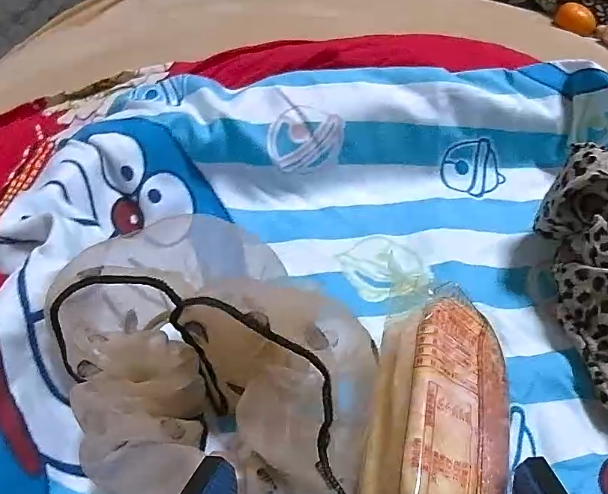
Find the depth of the point at [373, 271]. Give it in millimeters. No need to be exact. Leave out the unit.
189
How far into the scene is the point at [166, 432], counting from the camera (millimeters)? No need to be exact. Leave out the unit.
114
depth from camera for the point at [157, 374]
Give it in millimeters. No need to be exact. Leave out the unit.
121
the camera and the point at [225, 82] more than 800 mm apart? Answer yes or no.
No.
Tell me the distance from the viewpoint to the point at [397, 69]. Give it in millimeters. No need to be exact. Leave out the unit.
224
